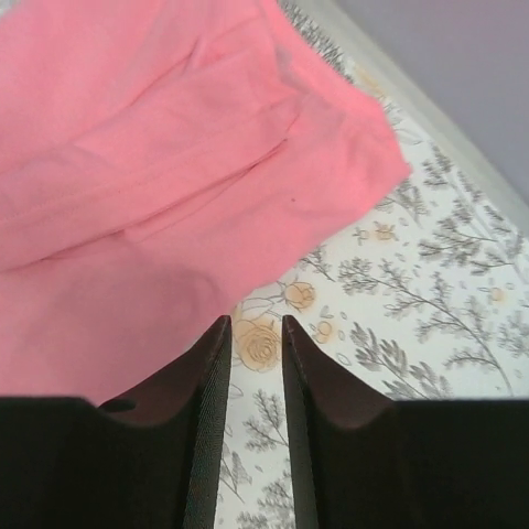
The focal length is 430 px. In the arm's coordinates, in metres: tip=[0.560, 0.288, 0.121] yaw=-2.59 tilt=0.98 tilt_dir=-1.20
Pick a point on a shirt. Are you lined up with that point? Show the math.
Shirt: at (127, 166)
Going straight down, the gripper lands at: (211, 317)
Gap right in the picture ≈ -0.047 m
Gap up in the picture ≈ 0.080 m
Picture right, in the arm's axes = (cos(yaw), sin(yaw)) = (cos(-2.59), sin(-2.59)) = (-0.852, -0.524)
Picture up, in the arm's axes = (-sin(yaw), cos(yaw)) = (0.524, -0.852)
Move = gap right × picture right + gap up × picture up = -0.047 × (-0.852, -0.524) + 0.080 × (0.524, -0.852) = (0.082, -0.044) m
New position = tip + move = (0.560, 0.288) + (0.082, -0.044) = (0.642, 0.244) m
Length of the move = √(0.082² + (-0.044)²) = 0.093 m
Lined up (within 0.02 m)? 0.093 ≥ 0.02, so no
